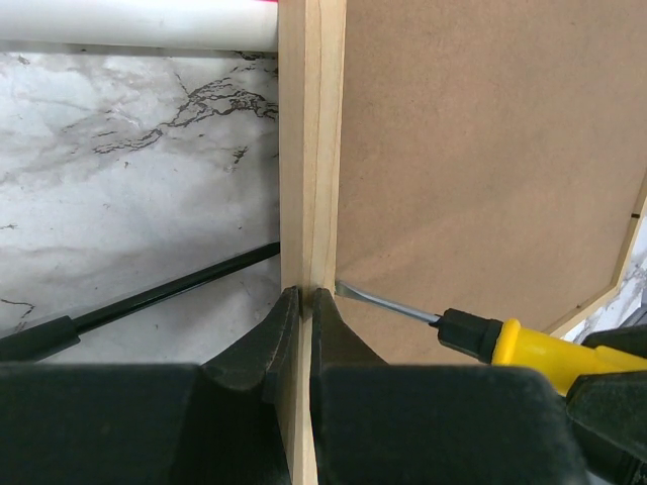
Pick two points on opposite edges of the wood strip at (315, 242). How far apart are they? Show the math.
Physical size ≈ 2.0 cm
Edges: (281, 242), (336, 242)
Size in the image = 336 - 281 = 55 px
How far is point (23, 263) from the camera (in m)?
0.12
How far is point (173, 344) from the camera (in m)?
0.15
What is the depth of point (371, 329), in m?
0.19
